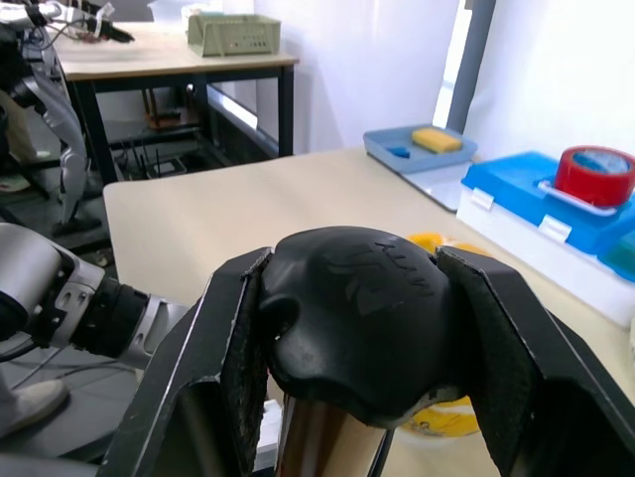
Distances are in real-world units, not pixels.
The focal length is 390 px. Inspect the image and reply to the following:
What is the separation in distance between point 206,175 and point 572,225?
2.000 feet

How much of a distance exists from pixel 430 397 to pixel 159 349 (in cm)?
4.6

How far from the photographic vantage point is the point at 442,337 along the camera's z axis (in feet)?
0.227

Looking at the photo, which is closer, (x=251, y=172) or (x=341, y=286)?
(x=341, y=286)

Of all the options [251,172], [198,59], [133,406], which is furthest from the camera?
[198,59]

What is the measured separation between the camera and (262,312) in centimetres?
7.6

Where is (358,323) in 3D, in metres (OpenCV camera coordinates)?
(0.007, 0.015, 0.068)

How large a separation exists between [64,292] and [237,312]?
27.7 centimetres

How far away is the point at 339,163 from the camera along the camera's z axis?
0.825 m

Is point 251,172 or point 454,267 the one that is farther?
point 251,172

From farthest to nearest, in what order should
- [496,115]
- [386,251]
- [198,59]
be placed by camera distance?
[198,59], [496,115], [386,251]

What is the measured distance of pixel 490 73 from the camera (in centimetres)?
94.2

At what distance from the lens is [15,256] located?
0.868ft

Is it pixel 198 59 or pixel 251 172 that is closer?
pixel 251 172

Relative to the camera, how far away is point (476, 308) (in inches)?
2.91

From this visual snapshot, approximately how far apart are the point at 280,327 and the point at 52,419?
1259 mm

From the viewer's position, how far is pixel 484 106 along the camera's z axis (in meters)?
0.977

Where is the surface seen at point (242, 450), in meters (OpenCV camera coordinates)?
(-0.013, 0.037, 0.067)

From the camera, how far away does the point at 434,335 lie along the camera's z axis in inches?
2.69

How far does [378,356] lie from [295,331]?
1.5cm

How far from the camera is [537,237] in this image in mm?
531

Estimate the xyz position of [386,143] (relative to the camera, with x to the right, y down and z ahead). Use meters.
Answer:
(0.156, -0.207, 0.875)

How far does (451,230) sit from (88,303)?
52.2 cm
